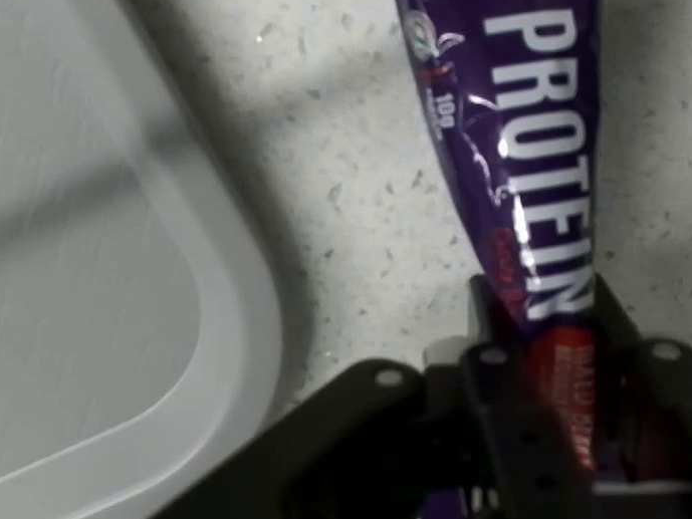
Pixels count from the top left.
Depth of pixel 25,434 from the viewer in centimeters? No need to be exact. Digits only.

19

Find the distance between pixel 58,427 and the camera. (in centimeters) No need to be exact. Digits only.

19

Camera distance of pixel 493,104 in centimeters? No need to be exact. Digits only.

13

Depth check: which is nearer the camera, pixel 276,344 or pixel 521,453?

pixel 521,453

In this picture, how far from the camera is pixel 212,106 in centimeters? No need to be exact. Digits only.

16

Camera-to-pixel 98,138 range in centimeters? No need to be exact. Digits only.

16

How far is pixel 212,106 to pixel 58,427 in centimeters? No need to be exact. Digits only.

9

